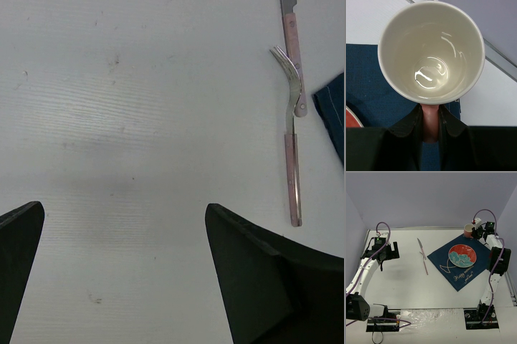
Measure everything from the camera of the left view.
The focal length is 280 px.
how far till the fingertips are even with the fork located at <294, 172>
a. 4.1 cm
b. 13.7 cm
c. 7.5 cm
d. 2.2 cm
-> b
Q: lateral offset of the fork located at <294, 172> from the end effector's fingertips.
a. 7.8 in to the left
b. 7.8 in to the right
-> b
